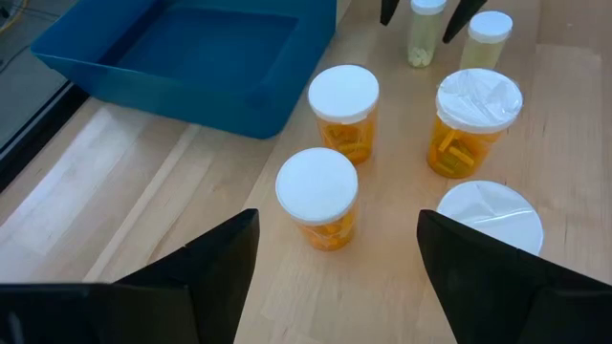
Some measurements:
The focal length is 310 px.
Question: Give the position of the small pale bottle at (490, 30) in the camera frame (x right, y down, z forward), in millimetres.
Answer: (127, -101, 214)

